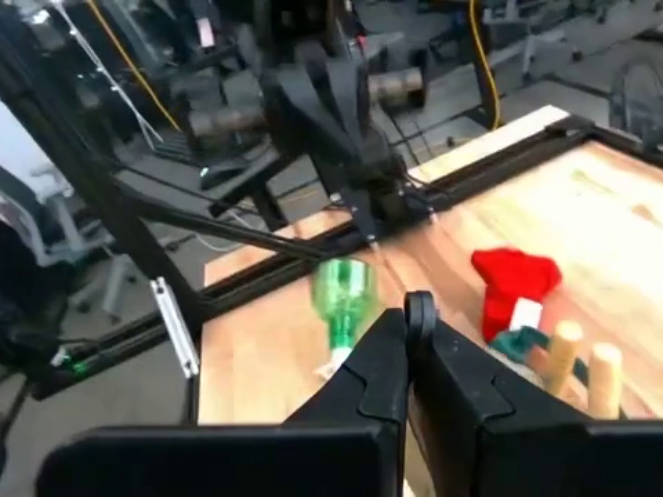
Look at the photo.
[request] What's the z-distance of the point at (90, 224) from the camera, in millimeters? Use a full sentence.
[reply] In this image, the depth of the point at (90, 224) is roughly 2720 mm.
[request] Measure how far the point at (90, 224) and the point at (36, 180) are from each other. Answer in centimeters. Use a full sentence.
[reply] The estimated distance from the point at (36, 180) to the point at (90, 224) is 52.1 cm.
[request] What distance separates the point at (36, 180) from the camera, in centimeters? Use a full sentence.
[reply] The point at (36, 180) has a depth from the camera of 289.1 cm.
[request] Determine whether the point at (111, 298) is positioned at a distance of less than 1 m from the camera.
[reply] No
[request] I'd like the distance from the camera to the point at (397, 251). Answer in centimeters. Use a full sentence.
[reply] The point at (397, 251) lies at roughly 70.4 cm from the camera.
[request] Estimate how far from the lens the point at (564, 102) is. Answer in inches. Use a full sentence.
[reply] The point at (564, 102) lies at roughly 106.7 in from the camera.
